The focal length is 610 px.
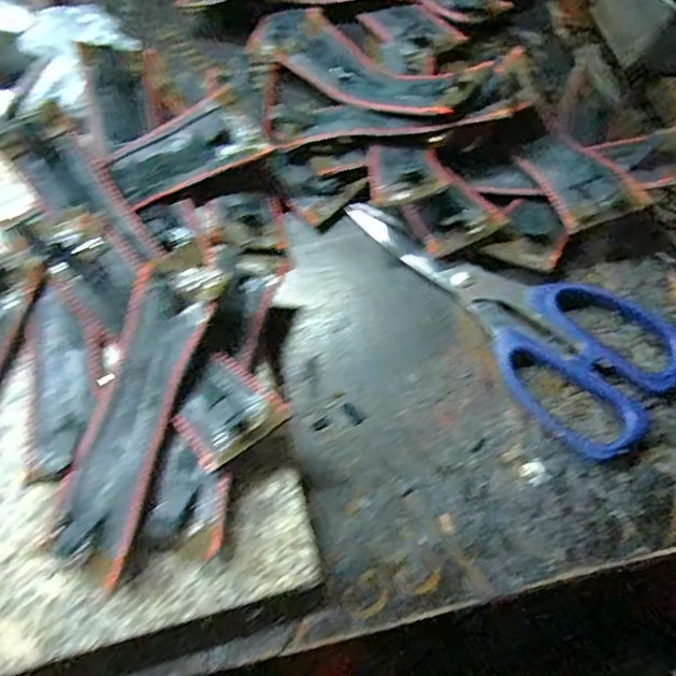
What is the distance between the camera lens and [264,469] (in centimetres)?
28.5

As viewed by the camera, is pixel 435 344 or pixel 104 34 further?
pixel 104 34

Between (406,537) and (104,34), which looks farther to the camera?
(104,34)

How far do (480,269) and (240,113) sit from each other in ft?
0.499

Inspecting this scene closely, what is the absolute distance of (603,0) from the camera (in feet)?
3.335

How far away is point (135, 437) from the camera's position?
267 millimetres

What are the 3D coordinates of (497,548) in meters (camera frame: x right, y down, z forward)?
(0.072, 0.095, 0.274)

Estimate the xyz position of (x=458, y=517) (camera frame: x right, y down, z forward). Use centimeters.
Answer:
(5.5, 8.3, 28.1)

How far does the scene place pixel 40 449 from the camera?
264 millimetres

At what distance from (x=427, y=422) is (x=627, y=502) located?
0.097 meters

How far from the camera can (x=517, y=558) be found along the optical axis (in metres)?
0.272

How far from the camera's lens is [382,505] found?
0.931ft

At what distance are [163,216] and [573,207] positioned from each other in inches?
8.28

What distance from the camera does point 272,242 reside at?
0.323 m

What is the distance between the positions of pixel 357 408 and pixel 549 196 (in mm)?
148

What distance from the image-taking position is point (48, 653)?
249 mm

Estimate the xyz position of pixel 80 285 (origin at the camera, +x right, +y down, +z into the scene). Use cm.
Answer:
(-12.3, -2.5, 29.1)

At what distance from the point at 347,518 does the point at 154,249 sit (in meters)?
0.160

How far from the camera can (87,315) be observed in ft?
0.955

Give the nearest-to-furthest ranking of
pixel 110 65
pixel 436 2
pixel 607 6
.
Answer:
pixel 110 65 → pixel 436 2 → pixel 607 6

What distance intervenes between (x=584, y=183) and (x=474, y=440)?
14.2 cm

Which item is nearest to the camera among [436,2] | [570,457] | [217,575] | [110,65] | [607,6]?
[217,575]
